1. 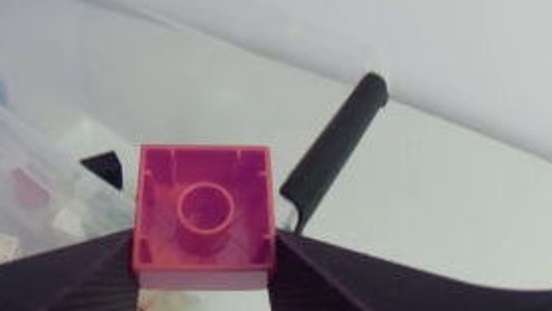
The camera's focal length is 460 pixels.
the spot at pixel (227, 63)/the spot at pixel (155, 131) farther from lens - the spot at pixel (155, 131)
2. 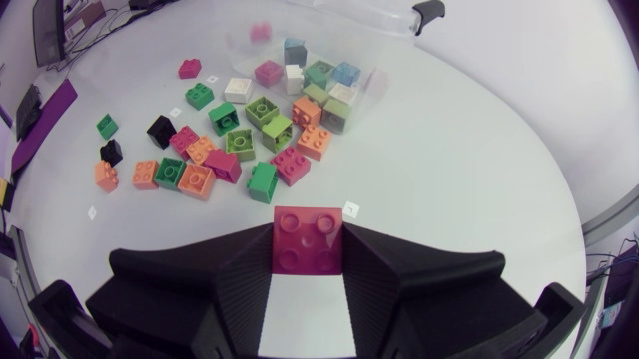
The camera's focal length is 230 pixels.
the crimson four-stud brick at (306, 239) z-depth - 9.6cm
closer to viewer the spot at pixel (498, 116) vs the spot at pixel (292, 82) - the spot at pixel (292, 82)
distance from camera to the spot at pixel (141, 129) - 27.0cm
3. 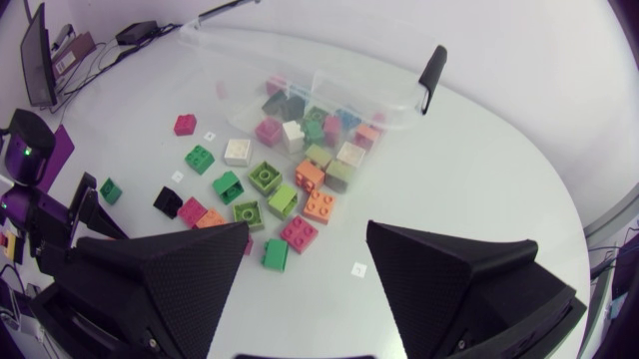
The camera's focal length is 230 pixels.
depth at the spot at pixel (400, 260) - 7.6cm
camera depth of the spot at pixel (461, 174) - 31.9cm
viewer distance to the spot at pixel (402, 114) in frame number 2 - 32.0cm
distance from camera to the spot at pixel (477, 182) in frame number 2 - 27.2cm
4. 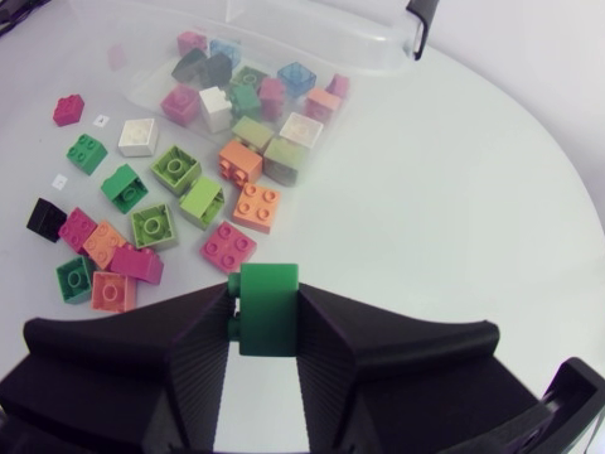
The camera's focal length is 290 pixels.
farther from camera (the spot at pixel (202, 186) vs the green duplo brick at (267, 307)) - the spot at pixel (202, 186)
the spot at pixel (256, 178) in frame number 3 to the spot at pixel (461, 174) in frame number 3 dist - 32.4cm
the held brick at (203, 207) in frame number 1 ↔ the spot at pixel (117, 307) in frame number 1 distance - 3.3cm
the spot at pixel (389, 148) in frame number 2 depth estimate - 28.6cm
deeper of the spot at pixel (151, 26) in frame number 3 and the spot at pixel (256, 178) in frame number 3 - the spot at pixel (151, 26) in frame number 3
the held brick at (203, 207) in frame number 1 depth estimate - 10.5cm
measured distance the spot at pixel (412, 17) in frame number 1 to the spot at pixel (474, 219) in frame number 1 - 23.2cm
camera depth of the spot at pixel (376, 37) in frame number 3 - 25.9cm
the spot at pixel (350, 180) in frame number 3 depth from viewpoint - 25.9cm
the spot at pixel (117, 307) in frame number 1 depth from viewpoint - 8.0cm
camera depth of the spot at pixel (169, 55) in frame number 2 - 36.9cm
